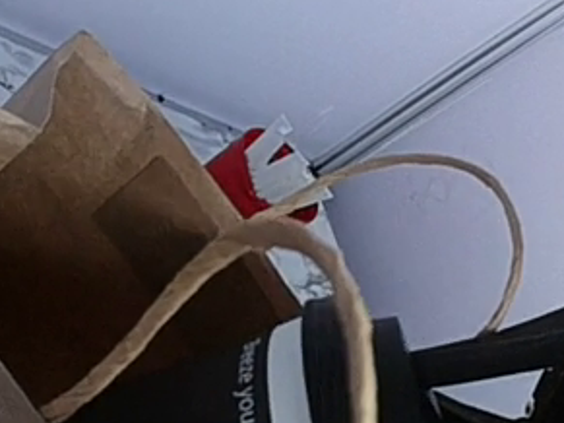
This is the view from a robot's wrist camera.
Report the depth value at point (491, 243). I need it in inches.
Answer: Close to 35.2 inches.
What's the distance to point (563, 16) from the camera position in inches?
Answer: It's about 34.6 inches away.
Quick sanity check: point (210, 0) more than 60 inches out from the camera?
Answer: no
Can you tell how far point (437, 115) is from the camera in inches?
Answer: 39.4 inches from the camera.
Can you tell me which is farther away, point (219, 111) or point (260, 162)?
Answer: Point (219, 111), it's more distant.
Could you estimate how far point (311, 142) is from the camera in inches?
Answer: Approximately 40.8 inches.
